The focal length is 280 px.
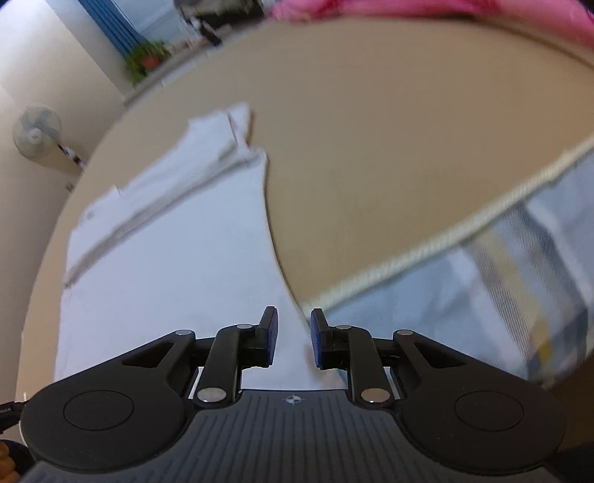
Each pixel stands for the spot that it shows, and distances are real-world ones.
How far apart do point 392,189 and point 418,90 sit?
0.198 meters

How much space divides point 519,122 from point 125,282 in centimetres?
55.8

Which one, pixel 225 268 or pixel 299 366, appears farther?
pixel 225 268

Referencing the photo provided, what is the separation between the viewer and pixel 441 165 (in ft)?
0.784

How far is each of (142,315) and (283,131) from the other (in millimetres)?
310

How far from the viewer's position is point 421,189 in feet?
0.773

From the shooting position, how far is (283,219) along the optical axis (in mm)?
282

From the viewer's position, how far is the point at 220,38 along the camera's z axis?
4.936 ft

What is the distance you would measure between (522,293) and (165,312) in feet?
1.110

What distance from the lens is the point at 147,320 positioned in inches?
11.27

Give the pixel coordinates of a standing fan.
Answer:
(35,133)

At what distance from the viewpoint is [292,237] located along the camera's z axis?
0.871 ft

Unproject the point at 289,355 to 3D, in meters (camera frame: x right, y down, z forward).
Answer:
(-0.006, 0.081, 0.203)

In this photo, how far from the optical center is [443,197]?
0.222 metres

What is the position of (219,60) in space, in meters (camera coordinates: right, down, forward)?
(-0.326, -0.785, 0.932)

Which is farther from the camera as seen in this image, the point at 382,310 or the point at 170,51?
the point at 170,51

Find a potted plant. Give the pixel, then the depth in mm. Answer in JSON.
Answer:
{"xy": [147, 61], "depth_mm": 1693}

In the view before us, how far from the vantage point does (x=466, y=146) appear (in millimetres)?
237

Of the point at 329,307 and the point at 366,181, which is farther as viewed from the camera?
the point at 366,181
